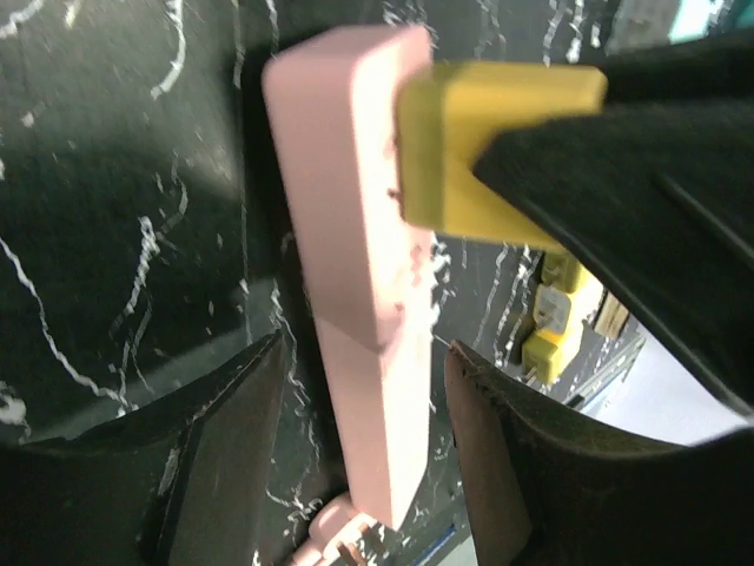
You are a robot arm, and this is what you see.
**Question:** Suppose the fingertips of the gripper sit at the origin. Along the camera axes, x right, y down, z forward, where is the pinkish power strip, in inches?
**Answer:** (-0.2, -2.4, -2.0)

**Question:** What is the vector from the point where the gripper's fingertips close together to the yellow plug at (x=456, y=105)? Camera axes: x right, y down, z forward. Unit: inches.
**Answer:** (0.9, -2.3, -1.8)

